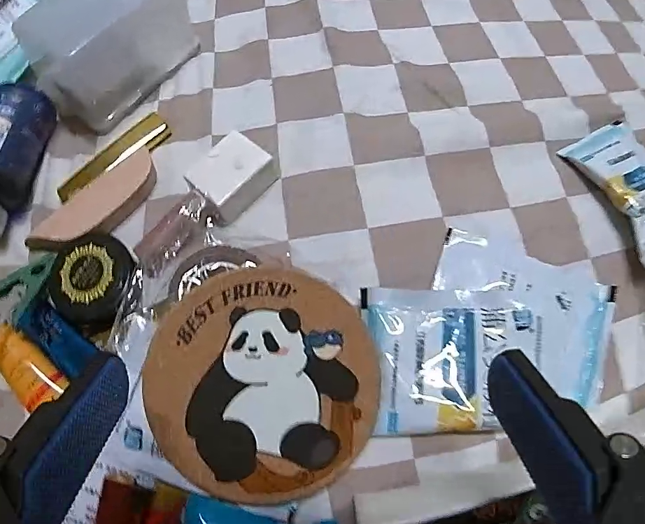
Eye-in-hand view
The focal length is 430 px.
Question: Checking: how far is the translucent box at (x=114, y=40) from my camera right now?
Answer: Roughly 20.3 cm.

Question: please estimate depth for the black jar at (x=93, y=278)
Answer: 19.1 cm.

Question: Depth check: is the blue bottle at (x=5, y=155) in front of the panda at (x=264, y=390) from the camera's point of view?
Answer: no

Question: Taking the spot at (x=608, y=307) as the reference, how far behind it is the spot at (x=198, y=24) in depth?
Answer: About 8.9 cm.

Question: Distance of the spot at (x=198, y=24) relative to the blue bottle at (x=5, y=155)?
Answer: roughly 17.1 cm

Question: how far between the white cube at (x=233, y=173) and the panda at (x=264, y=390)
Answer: They're about 11.0 cm apart.

